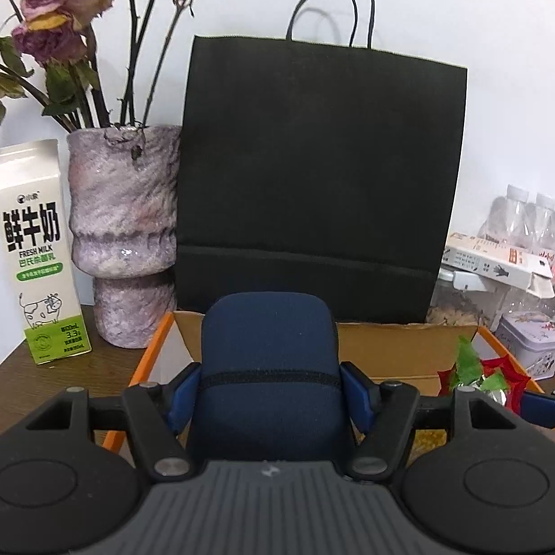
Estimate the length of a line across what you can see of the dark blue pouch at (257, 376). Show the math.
Actual size: about 5.9 cm
Opposite edges: (200, 376), (341, 378)
Size in the image = sqrt((341 - 200)^2 + (378 - 376)^2) = 141 px
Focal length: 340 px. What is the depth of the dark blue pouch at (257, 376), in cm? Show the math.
Depth = focal length * actual size / size in the image = 340 * 5.9 / 141 = 14.2 cm
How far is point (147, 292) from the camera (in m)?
0.340
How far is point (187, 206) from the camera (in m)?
0.291
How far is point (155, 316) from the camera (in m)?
0.353
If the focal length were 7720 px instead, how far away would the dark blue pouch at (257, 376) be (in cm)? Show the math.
Depth = focal length * actual size / size in the image = 7720 * 5.9 / 141 = 323.0 cm
